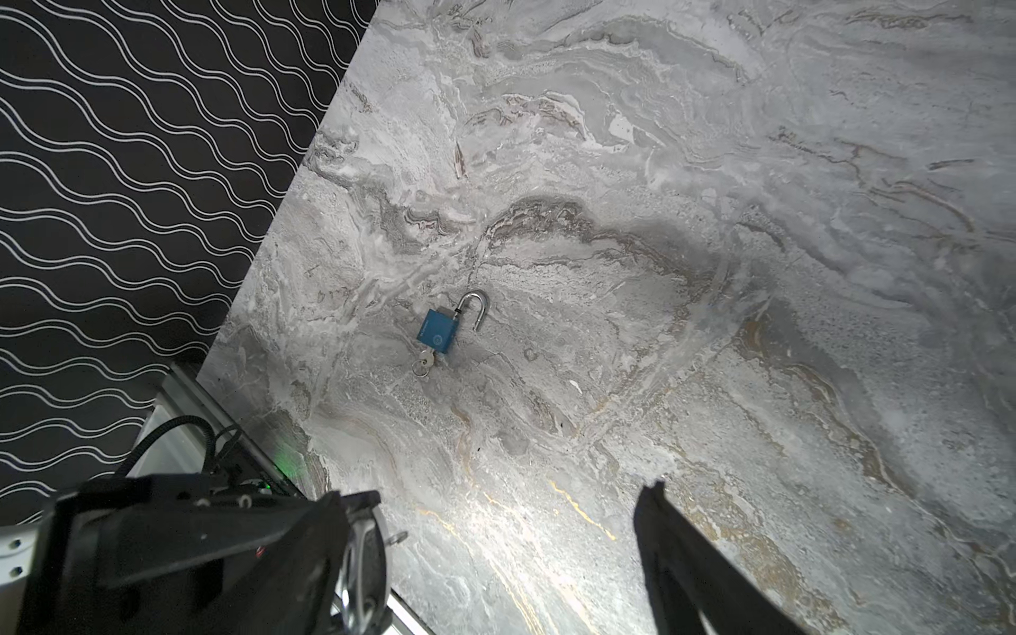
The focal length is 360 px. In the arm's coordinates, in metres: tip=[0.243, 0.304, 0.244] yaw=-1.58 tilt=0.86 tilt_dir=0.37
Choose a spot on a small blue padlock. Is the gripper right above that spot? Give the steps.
Small blue padlock: at (439, 327)
Spot straight below the gripper: (596, 455)
Gap right in the image ≈ -0.147 m
Gap up in the image ≈ 0.117 m
Image right, in the arm's axes = (cos(yaw), sin(yaw)) = (cos(-1.58), sin(-1.58)) = (-0.009, -1.000)
Image up, in the arm's axes = (-sin(yaw), cos(yaw)) = (1.000, -0.009)
Move = gap right × image right + gap up × image up = -0.147 × (-0.009, -1.000) + 0.117 × (1.000, -0.009) = (0.118, 0.146) m
Target = tip + move = (0.243, 0.304) + (0.118, 0.146) = (0.361, 0.450) m
Length of the move = √(0.118² + 0.146²) = 0.188 m
Lined up (within 0.02 m)? 0.188 ≥ 0.02, so no
